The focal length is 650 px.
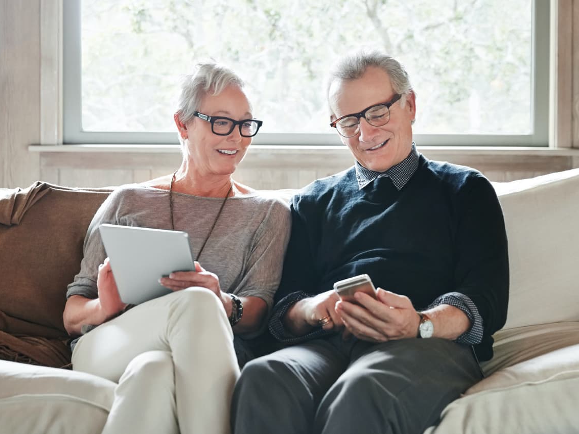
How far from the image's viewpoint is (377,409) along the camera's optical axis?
1172mm

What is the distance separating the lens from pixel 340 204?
1766 mm

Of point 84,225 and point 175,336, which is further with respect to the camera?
point 84,225

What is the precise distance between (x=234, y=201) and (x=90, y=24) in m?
1.32

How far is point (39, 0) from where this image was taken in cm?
259

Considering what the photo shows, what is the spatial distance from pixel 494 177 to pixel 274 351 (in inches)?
53.2

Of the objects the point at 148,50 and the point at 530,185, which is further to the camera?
the point at 148,50

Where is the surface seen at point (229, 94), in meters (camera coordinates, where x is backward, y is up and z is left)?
(-1.81, 0.34, 0.17)

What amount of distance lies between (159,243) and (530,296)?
3.36 feet

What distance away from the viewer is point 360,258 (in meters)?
1.65

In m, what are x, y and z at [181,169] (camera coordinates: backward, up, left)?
(-1.94, 0.14, 0.33)

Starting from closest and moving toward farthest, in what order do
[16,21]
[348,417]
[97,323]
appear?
1. [348,417]
2. [97,323]
3. [16,21]

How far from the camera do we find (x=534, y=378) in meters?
1.28

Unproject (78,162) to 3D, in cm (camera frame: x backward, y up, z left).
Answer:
(-262, 22, 85)

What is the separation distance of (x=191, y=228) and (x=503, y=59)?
1602 millimetres

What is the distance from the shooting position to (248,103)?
1.84 metres

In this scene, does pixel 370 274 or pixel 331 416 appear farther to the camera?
pixel 370 274

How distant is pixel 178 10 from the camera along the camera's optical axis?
8.71 ft

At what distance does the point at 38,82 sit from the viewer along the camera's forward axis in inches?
103

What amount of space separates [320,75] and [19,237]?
136 cm

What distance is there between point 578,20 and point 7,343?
2350mm

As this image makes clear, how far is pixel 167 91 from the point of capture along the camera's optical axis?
2.71m

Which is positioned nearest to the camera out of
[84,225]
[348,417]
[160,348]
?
[348,417]
